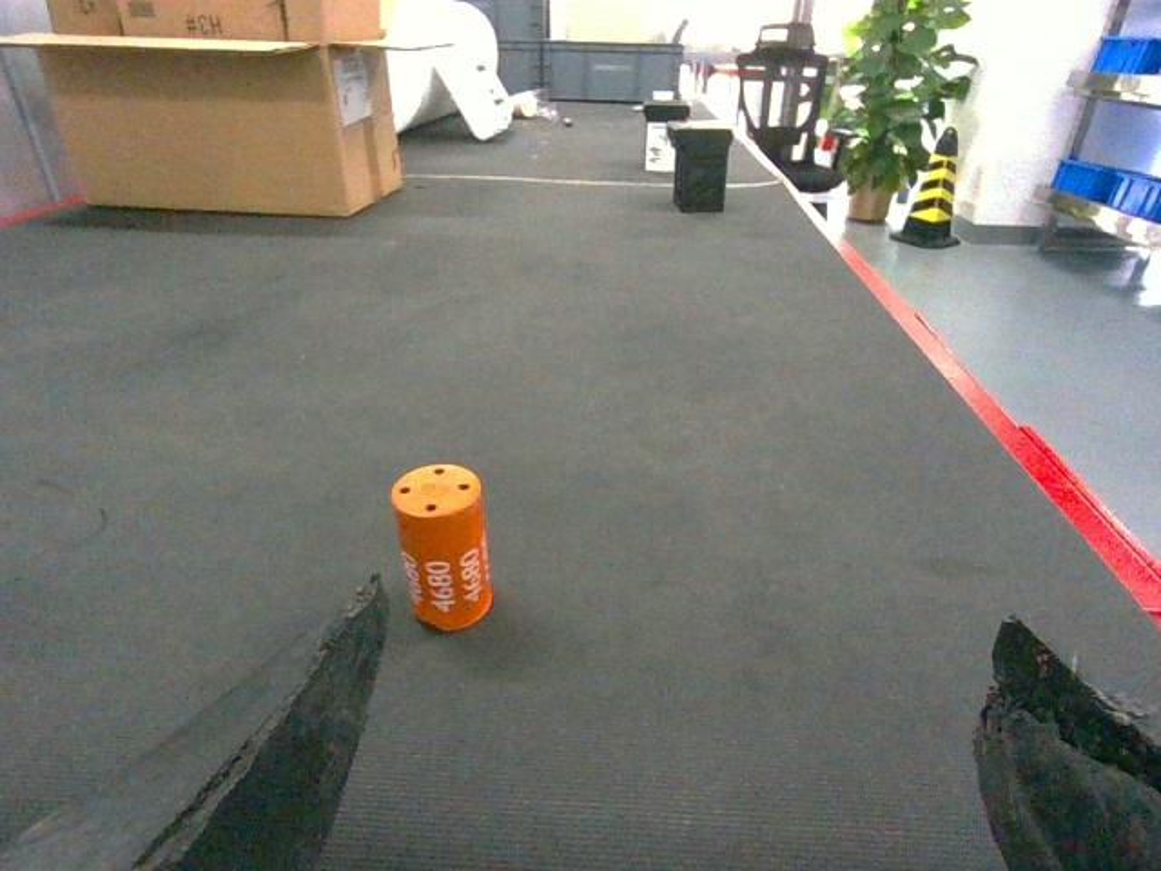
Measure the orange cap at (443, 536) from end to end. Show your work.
Real size ≈ 9.0 cm
Edges: (431, 466), (460, 630)
Size in pixels = √((460 − 431)² + (630 − 466)²) = 167 px
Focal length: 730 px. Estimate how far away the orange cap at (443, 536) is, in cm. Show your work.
Depth = focal length × real size ÷ size in pixels = 730 × 9.0 ÷ 167 = 39.3 cm
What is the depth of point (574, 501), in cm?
49.8
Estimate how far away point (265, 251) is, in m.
1.00
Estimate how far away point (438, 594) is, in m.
0.38
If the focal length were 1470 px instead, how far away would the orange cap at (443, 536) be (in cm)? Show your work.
Depth = focal length × real size ÷ size in pixels = 1470 × 9.0 ÷ 167 = 79.2 cm
